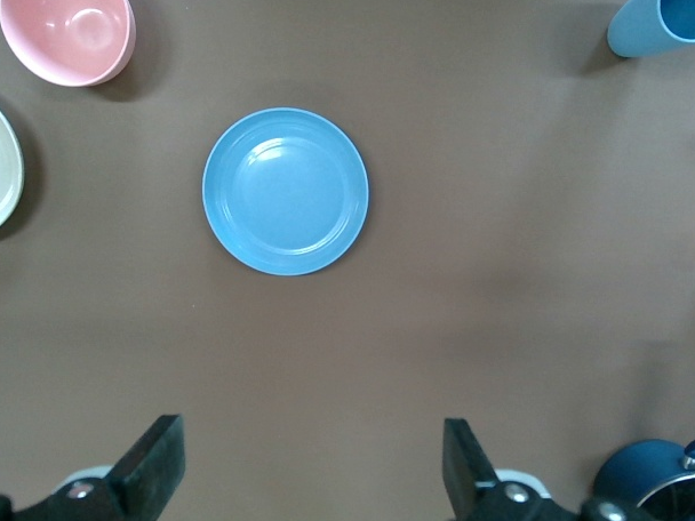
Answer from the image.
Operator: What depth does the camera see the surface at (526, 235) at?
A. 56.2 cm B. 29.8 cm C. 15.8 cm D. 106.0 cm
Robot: A
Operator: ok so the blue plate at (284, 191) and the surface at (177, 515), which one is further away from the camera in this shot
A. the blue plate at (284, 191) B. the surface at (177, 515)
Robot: B
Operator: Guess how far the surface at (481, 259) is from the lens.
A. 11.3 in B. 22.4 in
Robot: B
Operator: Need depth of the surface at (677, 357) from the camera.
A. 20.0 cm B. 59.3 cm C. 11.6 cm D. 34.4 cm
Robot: B
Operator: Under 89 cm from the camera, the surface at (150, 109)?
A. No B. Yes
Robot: B
